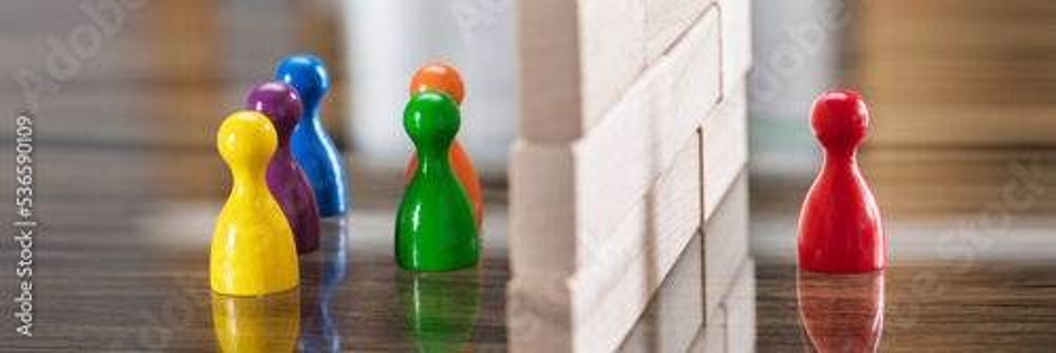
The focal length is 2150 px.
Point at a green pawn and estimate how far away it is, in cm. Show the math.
Location: (434, 193)
Edges: (429, 91), (438, 271)
Apparent span = sqrt((438 - 429)^2 + (271 - 91)^2) = 180 px
Physical span ≈ 2.5 cm
Depth = focal length * physical span / apparent span = 2150 * 2.5 / 180 = 29.9 cm
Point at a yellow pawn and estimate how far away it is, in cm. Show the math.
Location: (250, 216)
Edges: (246, 113), (256, 294)
Apparent span = sqrt((256 - 246)^2 + (294 - 113)^2) = 181 px
Physical span ≈ 2.5 cm
Depth = focal length * physical span / apparent span = 2150 * 2.5 / 181 = 29.7 cm
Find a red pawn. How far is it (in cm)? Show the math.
Location: (839, 195)
Edges: (839, 89), (841, 271)
Apparent span = sqrt((841 - 839)^2 + (271 - 89)^2) = 182 px
Physical span ≈ 2.5 cm
Depth = focal length * physical span / apparent span = 2150 * 2.5 / 182 = 29.5 cm
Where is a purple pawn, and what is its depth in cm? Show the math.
Location: (286, 163)
Edges: (271, 81), (307, 252)
Apparent span = sqrt((307 - 271)^2 + (252 - 81)^2) = 175 px
Physical span ≈ 2.5 cm
Depth = focal length * physical span / apparent span = 2150 * 2.5 / 175 = 30.7 cm
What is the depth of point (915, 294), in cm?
28.4
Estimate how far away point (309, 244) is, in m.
0.315
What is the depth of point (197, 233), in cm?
32.6
